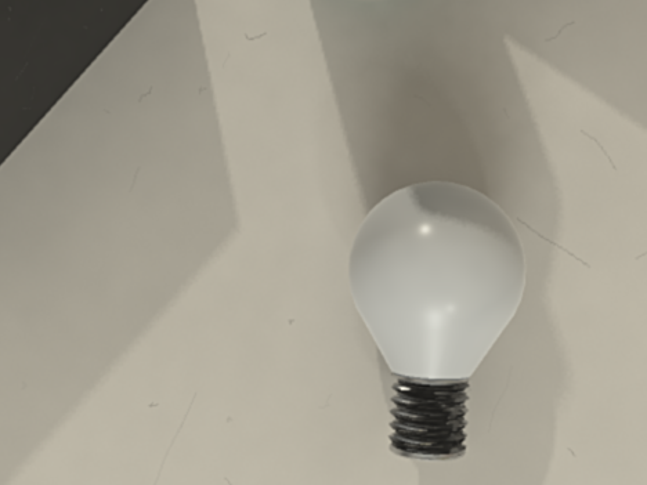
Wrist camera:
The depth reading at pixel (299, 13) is 28.1 centimetres.
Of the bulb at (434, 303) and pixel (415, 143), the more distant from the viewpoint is pixel (415, 143).
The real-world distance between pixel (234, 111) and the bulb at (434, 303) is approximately 11.3 centimetres.
